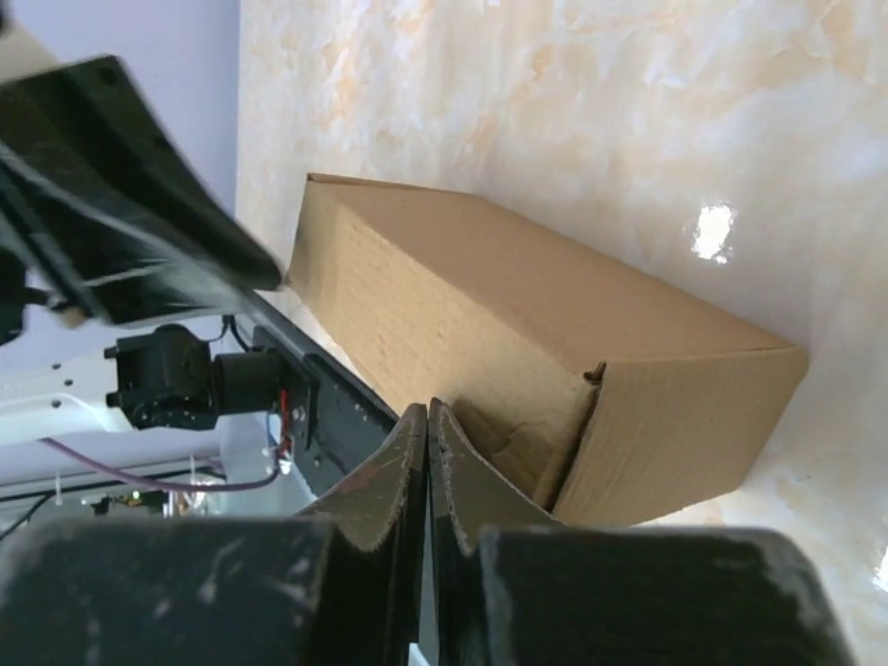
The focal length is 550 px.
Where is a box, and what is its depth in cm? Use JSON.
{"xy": [527, 312], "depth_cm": 13.3}
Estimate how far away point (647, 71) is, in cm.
19.5
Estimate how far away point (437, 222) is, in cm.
20.8
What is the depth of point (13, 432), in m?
0.44
